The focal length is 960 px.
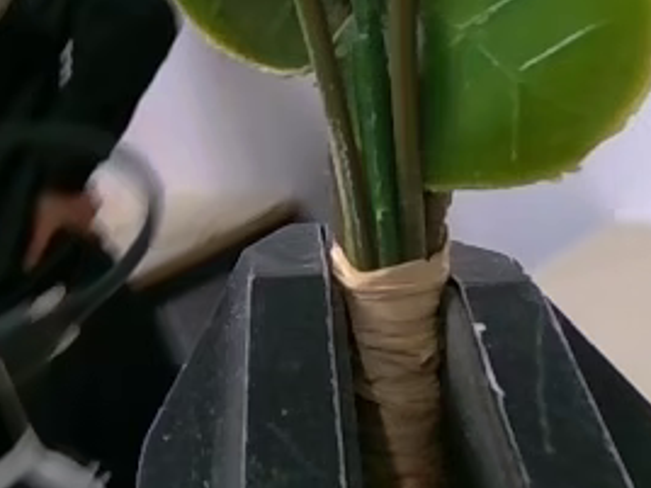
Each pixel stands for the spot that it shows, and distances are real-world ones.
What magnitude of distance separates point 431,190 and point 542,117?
0.011 metres

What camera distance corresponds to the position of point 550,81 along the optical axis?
0.245ft

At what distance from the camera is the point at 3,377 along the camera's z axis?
0.259 m

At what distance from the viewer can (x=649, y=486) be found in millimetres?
66

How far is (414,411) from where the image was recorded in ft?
0.269

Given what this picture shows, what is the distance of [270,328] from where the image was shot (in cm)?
7.5

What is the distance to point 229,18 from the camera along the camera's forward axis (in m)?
0.082

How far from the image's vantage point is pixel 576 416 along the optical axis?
0.070 meters

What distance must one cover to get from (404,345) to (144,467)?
2.5 centimetres

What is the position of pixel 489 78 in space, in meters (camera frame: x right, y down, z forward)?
(0.013, -0.013, 0.076)

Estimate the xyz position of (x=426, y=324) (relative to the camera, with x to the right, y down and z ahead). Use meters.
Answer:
(0.008, 0.007, 0.081)

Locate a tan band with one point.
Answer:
[394, 362]

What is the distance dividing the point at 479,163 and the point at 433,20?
0.012 metres

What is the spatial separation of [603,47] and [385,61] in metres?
0.017

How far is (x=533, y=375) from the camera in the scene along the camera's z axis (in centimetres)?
7.3
